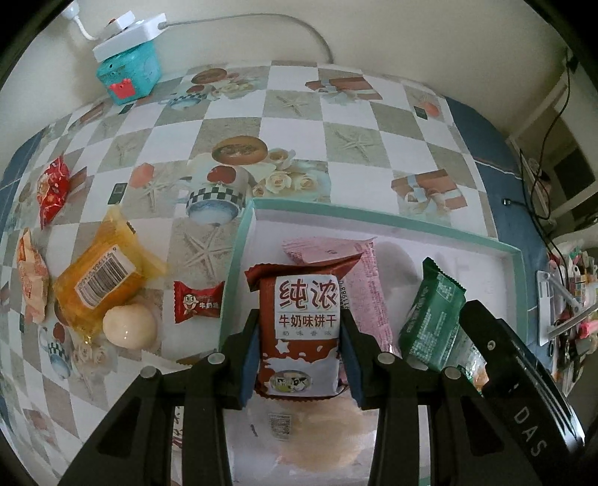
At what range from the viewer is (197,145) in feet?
0.642

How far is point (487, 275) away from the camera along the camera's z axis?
0.184 meters

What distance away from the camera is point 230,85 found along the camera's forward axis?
229 millimetres

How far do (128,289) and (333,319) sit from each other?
14.6 centimetres

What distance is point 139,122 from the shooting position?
0.203 metres

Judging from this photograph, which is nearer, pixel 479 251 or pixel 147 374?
pixel 147 374

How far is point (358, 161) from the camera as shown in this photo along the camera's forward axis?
0.205m

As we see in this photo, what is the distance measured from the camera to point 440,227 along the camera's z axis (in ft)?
0.535

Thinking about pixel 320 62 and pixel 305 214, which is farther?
pixel 320 62

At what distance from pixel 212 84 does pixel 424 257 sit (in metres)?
0.328

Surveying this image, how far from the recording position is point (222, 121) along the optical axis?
207mm

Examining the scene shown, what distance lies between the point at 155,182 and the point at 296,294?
0.179 m

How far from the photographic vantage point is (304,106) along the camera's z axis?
0.223 m

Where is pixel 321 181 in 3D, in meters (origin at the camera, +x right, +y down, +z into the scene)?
(0.021, -0.066, 0.194)

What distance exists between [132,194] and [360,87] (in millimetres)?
309

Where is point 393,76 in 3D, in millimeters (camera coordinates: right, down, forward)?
(156, -293, 264)

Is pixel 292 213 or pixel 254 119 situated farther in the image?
pixel 254 119
